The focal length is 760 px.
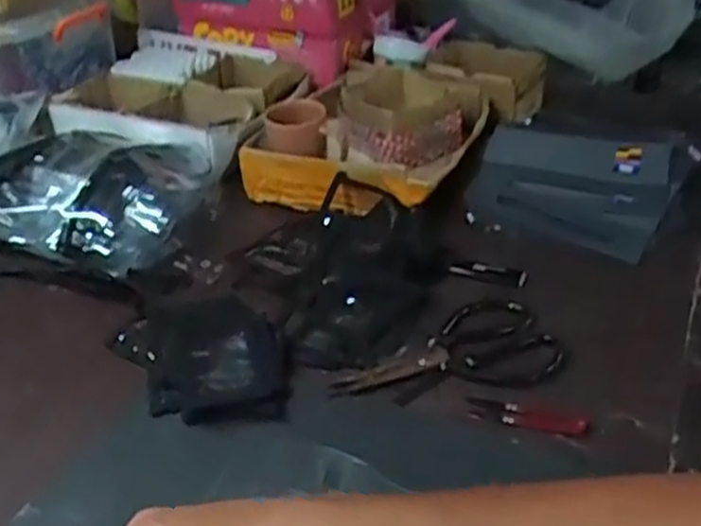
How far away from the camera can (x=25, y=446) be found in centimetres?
66.8

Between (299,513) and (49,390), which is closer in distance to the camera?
(299,513)

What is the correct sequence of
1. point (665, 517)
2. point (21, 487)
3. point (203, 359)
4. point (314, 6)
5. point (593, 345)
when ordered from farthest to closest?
point (314, 6) > point (593, 345) > point (203, 359) > point (21, 487) > point (665, 517)

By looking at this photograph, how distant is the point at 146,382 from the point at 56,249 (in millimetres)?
262

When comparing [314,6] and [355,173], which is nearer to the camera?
[355,173]

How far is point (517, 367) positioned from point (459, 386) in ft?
0.20

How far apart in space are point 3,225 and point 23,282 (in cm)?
9.5

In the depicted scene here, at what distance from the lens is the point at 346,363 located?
729 mm

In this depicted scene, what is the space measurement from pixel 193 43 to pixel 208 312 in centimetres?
69.3

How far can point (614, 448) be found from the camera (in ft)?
2.09

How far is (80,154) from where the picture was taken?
3.194ft

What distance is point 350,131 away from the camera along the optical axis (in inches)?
43.33

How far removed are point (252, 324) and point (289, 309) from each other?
0.198 ft

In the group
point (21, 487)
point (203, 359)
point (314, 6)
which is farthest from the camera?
point (314, 6)

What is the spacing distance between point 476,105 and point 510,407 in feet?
2.00

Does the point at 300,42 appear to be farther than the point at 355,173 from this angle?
Yes

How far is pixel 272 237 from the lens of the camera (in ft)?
3.08

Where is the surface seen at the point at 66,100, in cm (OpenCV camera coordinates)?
(-42.0, -24.0, 111.8)

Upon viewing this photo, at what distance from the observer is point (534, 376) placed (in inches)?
27.98

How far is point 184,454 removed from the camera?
64.4 centimetres

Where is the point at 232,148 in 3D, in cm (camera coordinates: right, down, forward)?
(-16.2, -15.8, 103.7)

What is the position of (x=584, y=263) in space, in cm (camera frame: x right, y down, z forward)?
(26.1, 0.1, 84.8)

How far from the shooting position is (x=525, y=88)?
1.16 meters
